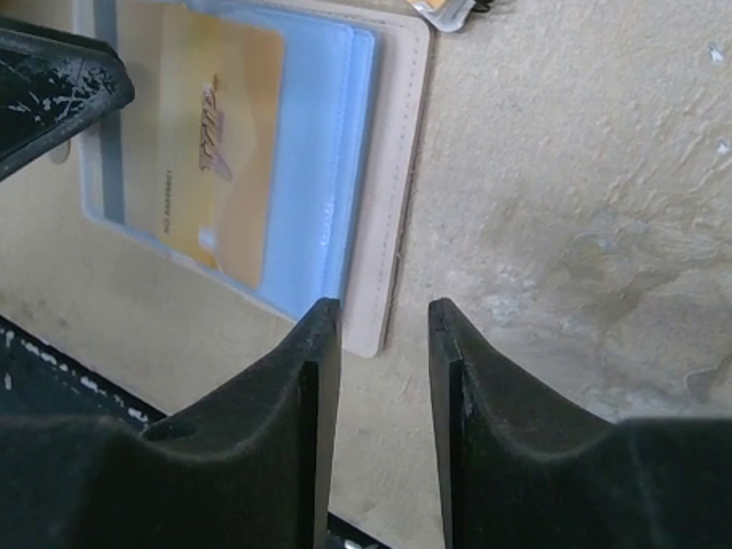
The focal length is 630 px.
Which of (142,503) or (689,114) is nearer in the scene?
(142,503)

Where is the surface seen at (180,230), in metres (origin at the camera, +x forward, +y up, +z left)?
(0.247, 0.017, 0.072)

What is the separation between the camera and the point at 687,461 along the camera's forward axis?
33mm

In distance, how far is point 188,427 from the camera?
7.6 cm

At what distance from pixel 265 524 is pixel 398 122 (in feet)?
0.440

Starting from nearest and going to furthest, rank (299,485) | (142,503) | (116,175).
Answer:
(142,503) → (299,485) → (116,175)

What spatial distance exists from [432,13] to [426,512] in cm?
15.8

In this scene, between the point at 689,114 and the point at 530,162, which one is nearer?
the point at 689,114

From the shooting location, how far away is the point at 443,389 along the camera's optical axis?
10.8 centimetres

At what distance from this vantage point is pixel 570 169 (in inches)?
6.06

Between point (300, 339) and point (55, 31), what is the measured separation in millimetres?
109

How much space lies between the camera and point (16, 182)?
31.4cm

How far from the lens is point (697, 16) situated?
12.9cm

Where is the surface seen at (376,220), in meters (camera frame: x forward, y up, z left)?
(0.191, 0.016, -0.003)

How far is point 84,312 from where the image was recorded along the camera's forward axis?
12.17 inches

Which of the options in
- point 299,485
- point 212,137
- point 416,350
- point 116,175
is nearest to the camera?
point 299,485

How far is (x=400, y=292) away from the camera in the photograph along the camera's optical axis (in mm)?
195

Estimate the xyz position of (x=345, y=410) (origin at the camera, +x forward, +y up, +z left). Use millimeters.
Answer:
(223, -47, 7)

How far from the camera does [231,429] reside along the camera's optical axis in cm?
7.6

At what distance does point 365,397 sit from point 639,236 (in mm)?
107

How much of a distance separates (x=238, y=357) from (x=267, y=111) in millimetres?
99

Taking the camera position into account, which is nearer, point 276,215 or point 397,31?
point 397,31

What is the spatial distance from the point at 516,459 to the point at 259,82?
0.175 m
